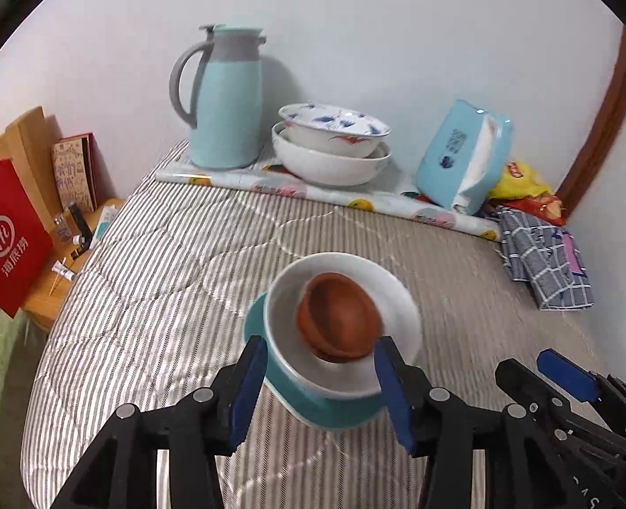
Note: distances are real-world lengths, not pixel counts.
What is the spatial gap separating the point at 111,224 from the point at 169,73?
1.095 feet

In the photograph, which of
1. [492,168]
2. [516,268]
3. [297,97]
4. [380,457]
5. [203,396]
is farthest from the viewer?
[297,97]

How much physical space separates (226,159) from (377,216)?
25.6 cm

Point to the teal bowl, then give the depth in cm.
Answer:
(325, 408), 18.2 cm

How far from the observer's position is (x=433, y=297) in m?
0.316

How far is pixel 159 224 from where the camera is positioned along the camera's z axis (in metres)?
0.326

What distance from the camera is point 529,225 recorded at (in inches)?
15.05

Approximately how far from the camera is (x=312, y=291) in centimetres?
20.4

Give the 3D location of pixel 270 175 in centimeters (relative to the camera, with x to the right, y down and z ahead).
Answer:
(-6.5, -12.2, 40.4)

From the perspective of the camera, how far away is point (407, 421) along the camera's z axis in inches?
2.55

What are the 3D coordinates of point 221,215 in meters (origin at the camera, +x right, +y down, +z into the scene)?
(-0.123, -0.053, 0.352)

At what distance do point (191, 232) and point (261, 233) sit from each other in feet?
0.298

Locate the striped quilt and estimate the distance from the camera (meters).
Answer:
(156, 249), 0.299 meters

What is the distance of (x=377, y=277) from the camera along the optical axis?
0.231m

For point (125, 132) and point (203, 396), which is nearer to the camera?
point (203, 396)

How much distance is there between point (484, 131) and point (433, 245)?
0.210 metres

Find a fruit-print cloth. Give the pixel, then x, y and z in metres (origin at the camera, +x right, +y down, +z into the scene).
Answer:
(325,191), at (0.018, -0.092, 0.391)

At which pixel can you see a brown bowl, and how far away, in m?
(338, 319), 0.222 m

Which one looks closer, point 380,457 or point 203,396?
point 203,396

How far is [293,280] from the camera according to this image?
213 mm

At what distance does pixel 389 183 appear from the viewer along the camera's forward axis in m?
0.482

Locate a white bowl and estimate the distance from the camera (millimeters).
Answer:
(383, 293), 229 millimeters
